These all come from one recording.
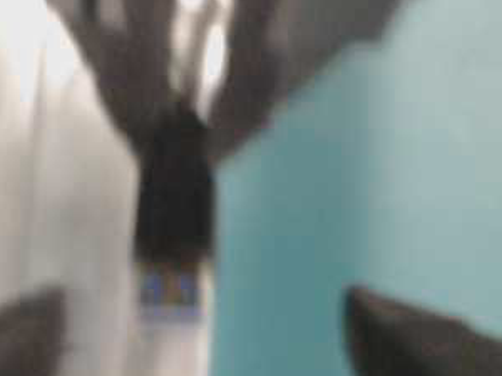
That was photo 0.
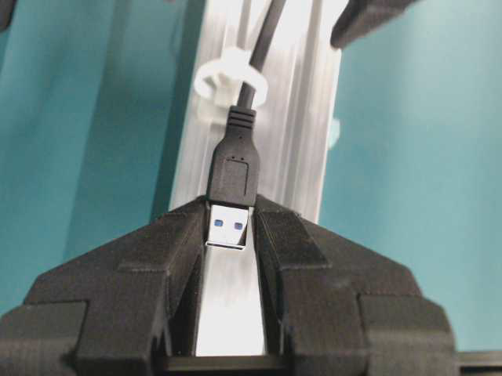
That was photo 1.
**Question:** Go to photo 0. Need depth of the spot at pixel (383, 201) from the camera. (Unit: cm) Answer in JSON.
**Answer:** {"value_cm": 27.5}

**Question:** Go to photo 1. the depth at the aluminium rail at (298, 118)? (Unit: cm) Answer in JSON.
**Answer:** {"value_cm": 20.9}

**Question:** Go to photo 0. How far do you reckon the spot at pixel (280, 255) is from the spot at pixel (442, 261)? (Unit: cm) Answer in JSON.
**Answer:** {"value_cm": 4.2}

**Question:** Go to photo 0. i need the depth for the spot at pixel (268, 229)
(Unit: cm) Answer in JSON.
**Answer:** {"value_cm": 26.9}

